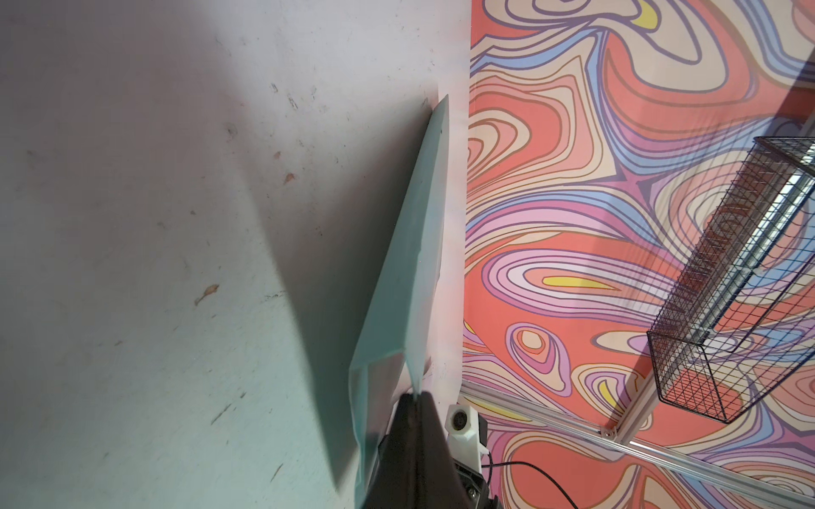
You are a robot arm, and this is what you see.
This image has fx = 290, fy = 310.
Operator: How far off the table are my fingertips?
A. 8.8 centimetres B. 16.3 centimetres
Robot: A.
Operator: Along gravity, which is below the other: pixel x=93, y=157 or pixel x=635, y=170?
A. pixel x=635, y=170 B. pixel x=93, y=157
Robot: B.
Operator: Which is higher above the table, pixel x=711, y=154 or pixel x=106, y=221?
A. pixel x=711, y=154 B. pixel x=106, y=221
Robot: A.
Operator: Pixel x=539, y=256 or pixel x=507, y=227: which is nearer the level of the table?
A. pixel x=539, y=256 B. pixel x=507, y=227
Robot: B.
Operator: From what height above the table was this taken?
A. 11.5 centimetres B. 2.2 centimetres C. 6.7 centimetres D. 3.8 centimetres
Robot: A.
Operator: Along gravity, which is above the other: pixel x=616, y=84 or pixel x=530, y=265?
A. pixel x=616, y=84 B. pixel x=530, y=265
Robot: A.
